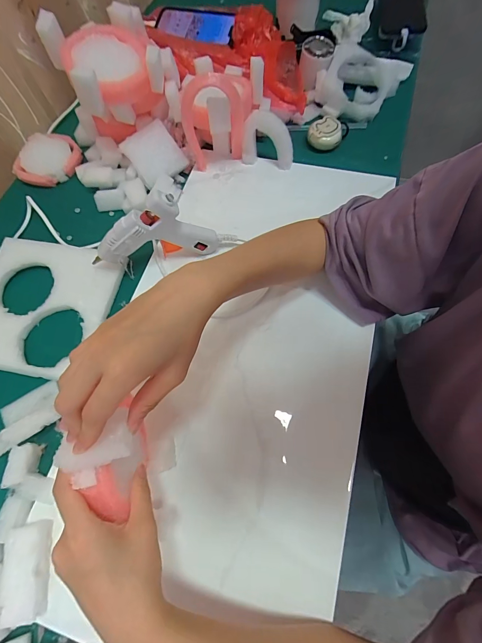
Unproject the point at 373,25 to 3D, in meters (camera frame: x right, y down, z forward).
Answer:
(0.243, -0.544, 0.577)

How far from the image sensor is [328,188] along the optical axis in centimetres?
47.2

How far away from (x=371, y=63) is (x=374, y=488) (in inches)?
26.49

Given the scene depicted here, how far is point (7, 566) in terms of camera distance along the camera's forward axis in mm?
281

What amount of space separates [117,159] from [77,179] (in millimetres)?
71

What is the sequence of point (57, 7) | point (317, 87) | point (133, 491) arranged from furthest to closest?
point (57, 7) → point (317, 87) → point (133, 491)

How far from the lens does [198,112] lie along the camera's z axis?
417 mm

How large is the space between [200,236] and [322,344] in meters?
0.199

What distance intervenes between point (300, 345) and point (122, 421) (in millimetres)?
212

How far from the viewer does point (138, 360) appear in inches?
7.31

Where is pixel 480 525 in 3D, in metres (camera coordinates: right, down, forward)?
(0.217, 0.185, 0.286)

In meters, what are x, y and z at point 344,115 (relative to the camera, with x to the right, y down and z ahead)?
(0.166, -0.332, 0.506)

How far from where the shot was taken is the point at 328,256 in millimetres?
337

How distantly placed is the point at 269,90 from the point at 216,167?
5.58 inches

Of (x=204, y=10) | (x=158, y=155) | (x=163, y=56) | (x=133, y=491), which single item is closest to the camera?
(x=133, y=491)

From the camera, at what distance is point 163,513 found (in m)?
0.302

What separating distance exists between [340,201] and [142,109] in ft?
1.038

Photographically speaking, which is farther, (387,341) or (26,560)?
(387,341)

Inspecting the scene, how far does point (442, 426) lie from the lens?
0.316 meters

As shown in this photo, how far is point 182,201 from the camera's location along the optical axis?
0.459 meters

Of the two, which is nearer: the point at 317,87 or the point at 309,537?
the point at 309,537

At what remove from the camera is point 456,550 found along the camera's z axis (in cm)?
39.4

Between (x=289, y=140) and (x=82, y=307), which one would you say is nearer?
(x=82, y=307)
